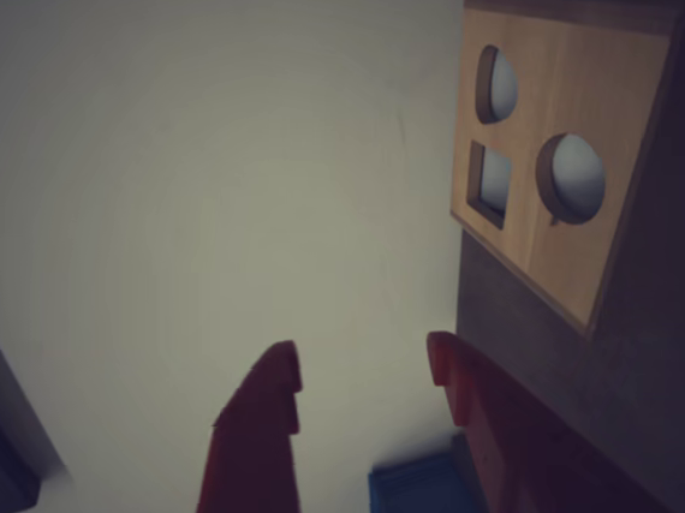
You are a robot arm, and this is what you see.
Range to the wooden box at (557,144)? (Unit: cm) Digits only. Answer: 53.6
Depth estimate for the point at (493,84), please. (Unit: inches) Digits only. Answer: 22.5
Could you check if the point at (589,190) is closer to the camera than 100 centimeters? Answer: Yes.
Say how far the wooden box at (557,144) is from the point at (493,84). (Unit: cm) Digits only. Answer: 5.9
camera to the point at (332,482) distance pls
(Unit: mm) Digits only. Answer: 799
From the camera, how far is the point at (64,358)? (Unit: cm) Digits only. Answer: 69.3
